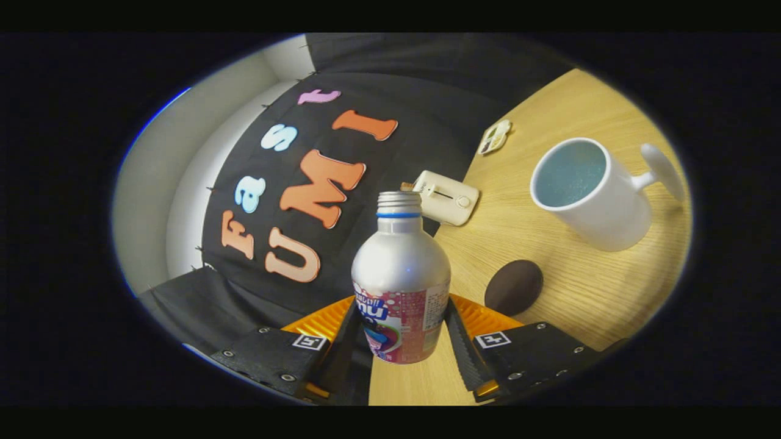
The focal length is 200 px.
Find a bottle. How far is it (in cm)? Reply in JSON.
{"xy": [401, 286], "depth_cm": 9.9}
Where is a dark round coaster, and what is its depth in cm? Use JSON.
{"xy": [513, 286], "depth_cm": 21.1}
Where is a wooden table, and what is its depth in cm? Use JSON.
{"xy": [548, 274], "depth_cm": 16.3}
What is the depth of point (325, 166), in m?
0.713
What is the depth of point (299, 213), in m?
0.748
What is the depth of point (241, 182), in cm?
72.3
